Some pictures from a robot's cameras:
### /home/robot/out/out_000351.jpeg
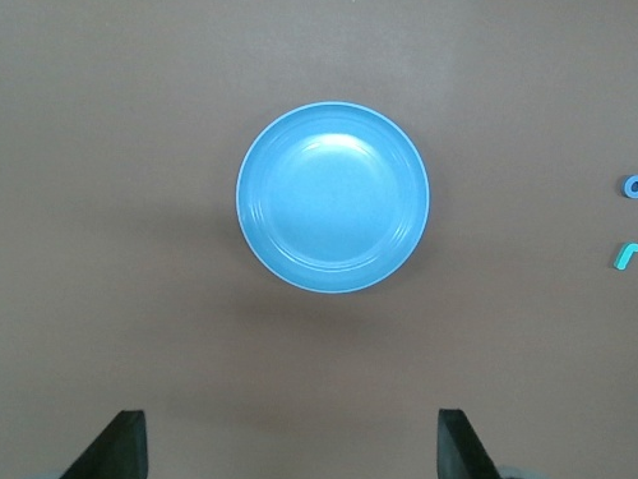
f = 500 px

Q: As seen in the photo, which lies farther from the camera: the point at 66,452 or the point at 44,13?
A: The point at 66,452
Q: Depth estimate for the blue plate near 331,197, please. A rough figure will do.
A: About 52 centimeters
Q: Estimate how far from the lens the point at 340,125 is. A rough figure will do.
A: About 50 centimeters
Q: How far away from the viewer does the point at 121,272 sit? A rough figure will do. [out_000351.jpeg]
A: About 55 centimeters
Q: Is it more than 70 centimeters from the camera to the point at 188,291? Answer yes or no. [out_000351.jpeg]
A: No
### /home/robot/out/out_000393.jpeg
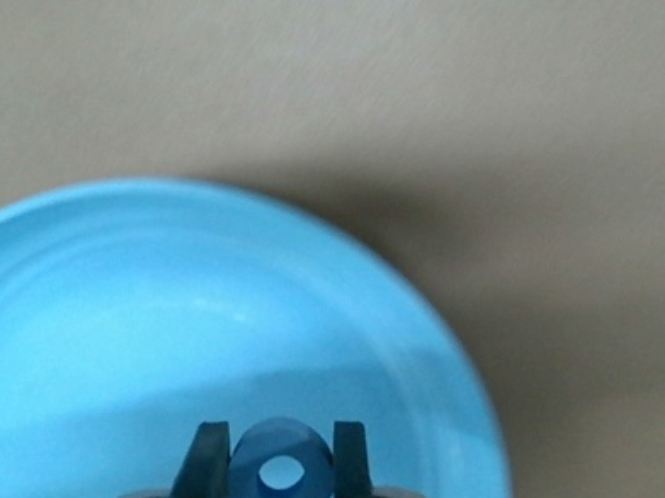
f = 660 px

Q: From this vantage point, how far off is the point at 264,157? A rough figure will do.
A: About 19 centimeters
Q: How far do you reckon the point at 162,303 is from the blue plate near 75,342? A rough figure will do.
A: About 3 centimeters
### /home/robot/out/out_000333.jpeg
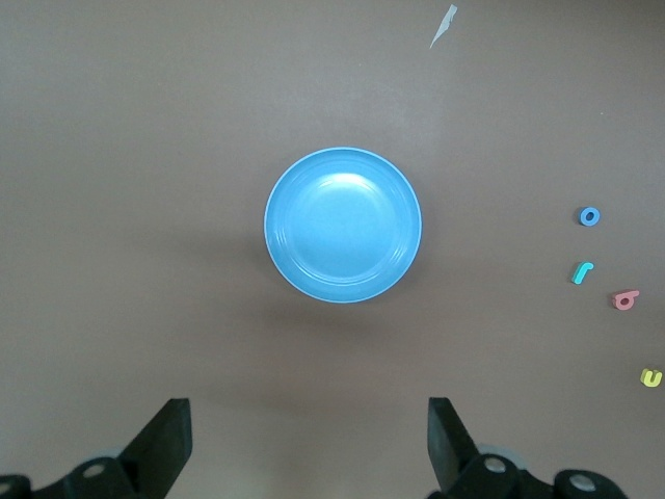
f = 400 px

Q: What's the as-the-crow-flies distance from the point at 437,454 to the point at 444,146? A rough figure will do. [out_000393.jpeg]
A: About 9 centimeters
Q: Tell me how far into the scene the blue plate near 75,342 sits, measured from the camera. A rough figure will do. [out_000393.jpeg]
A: About 20 centimeters
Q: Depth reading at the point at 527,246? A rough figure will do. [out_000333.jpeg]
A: About 54 centimeters
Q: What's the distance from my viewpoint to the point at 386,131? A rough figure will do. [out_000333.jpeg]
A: About 51 centimeters
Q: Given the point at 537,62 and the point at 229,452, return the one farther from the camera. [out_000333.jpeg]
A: The point at 229,452
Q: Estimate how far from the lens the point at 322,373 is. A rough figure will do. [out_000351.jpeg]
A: About 57 centimeters
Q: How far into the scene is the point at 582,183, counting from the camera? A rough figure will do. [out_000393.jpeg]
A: About 19 centimeters
